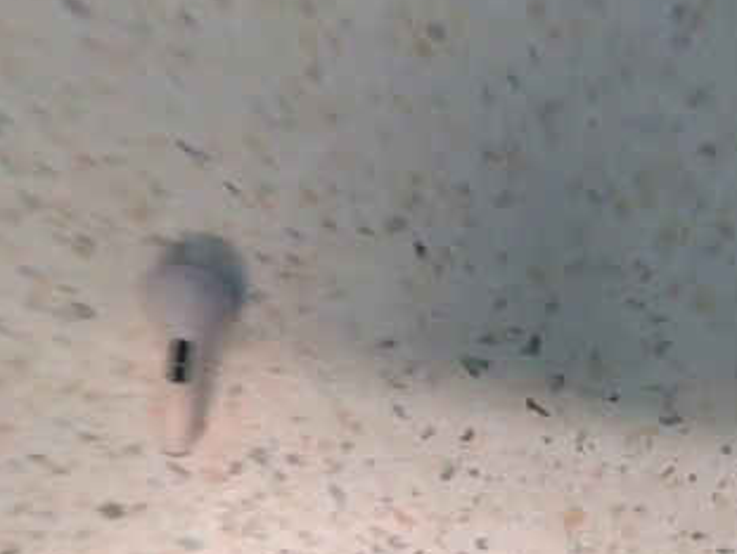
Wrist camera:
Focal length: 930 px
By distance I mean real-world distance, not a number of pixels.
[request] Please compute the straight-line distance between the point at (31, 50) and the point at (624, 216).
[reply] roughly 4.2 inches
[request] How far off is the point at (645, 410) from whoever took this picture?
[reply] roughly 5.9 inches
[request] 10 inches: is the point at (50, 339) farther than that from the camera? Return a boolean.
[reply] false
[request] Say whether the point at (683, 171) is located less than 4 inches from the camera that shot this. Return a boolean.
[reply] false
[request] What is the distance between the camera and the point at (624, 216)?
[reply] roughly 5.9 inches
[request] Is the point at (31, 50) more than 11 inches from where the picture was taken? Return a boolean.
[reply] false
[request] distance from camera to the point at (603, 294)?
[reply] roughly 5.9 inches
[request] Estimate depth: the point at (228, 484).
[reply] roughly 6.4 inches
